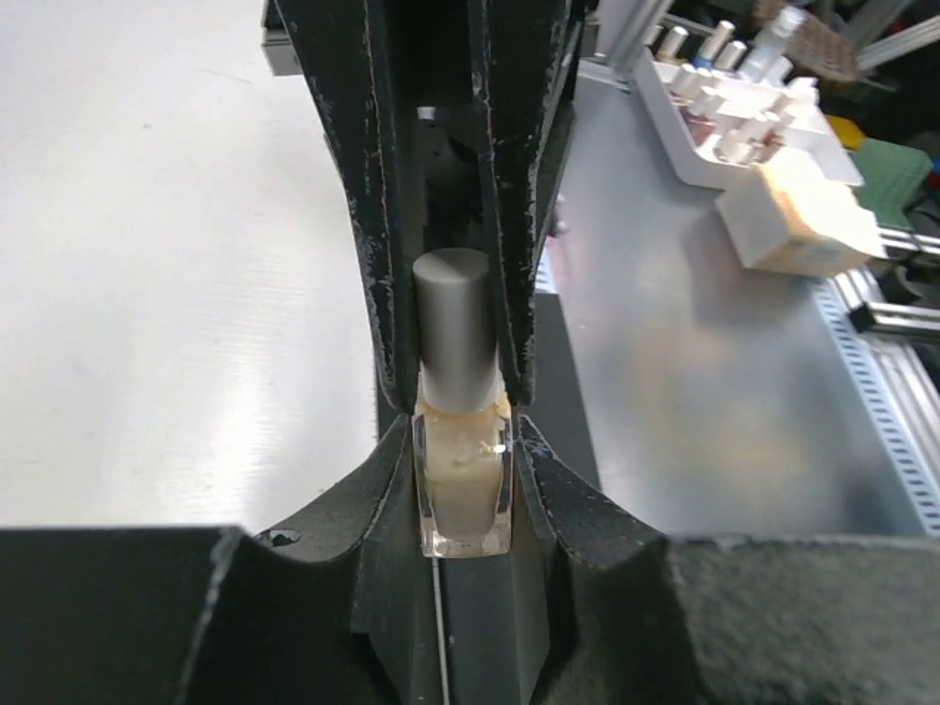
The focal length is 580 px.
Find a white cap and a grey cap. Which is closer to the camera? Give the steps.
White cap: pixel (732, 52), depth ≈ 74.0 cm
Grey cap: pixel (456, 316), depth ≈ 10.5 cm
Compare the depths: 10.5 < 74.0
Closer: grey cap
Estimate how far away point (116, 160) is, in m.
0.442
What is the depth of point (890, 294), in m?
0.704
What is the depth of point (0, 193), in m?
0.398
